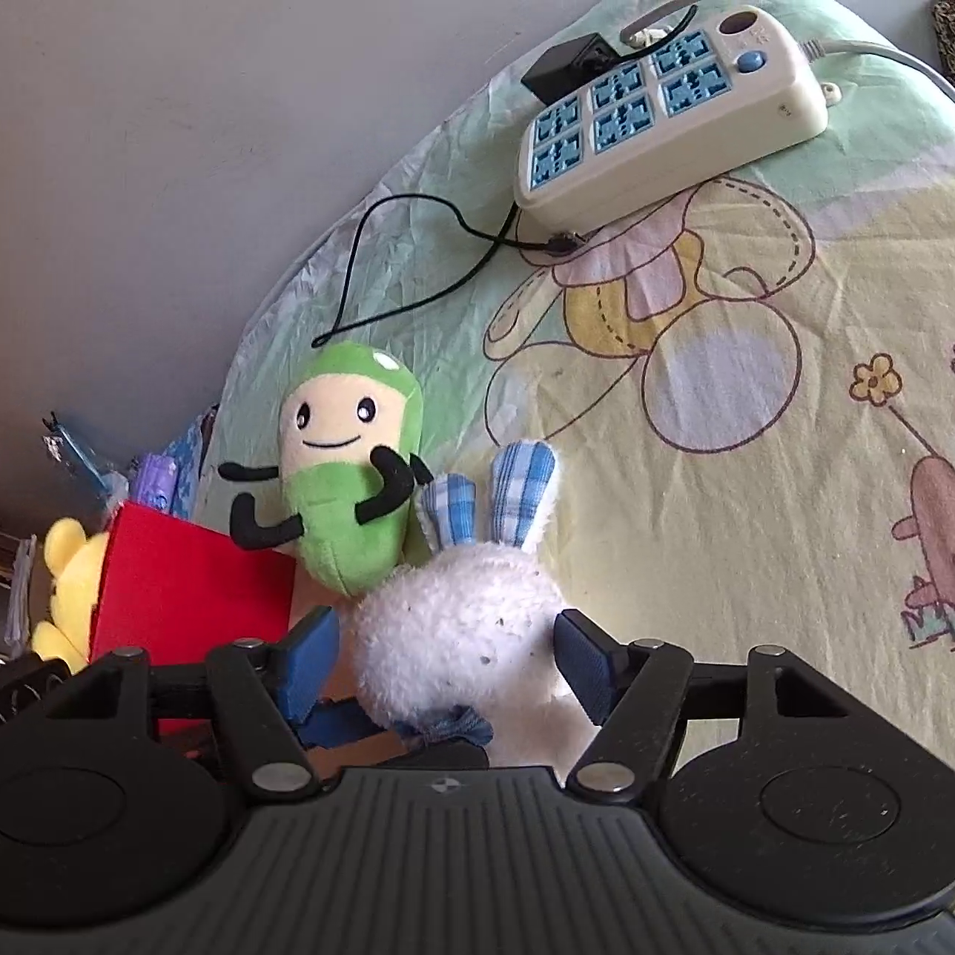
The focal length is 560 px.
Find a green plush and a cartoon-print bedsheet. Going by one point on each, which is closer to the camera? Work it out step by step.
Green plush: at (351, 420), depth ≈ 26.5 cm
Cartoon-print bedsheet: at (783, 376), depth ≈ 15.8 cm
Comparison: 15.8 < 26.5
Closer: cartoon-print bedsheet
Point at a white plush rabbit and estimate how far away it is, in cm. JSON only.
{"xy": [454, 654], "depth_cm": 15.2}
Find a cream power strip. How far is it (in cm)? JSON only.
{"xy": [729, 95], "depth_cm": 16.4}
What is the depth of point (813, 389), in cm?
14.8
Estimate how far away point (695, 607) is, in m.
0.160
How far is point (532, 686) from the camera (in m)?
0.150
